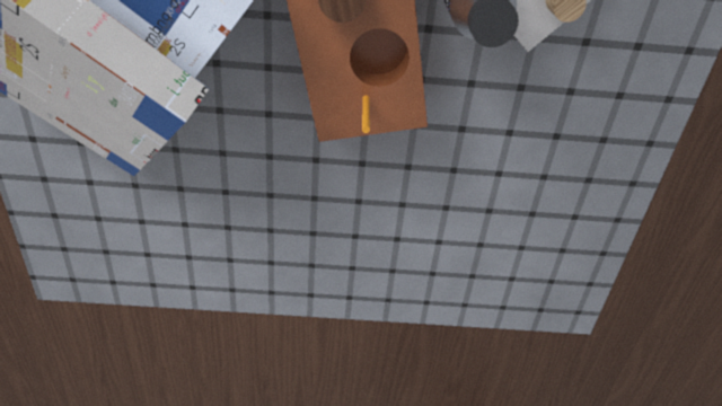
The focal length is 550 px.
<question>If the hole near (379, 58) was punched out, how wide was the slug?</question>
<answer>4.7 cm</answer>
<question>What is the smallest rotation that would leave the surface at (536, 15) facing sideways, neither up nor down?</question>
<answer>90 deg</answer>
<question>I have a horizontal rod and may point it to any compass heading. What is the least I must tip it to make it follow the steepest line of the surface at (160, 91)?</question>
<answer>52 deg</answer>
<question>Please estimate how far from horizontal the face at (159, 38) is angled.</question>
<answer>0 deg</answer>
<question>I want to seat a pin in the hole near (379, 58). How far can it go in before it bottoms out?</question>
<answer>2.8 cm</answer>
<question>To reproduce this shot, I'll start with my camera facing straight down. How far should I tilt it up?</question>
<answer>34 deg</answer>
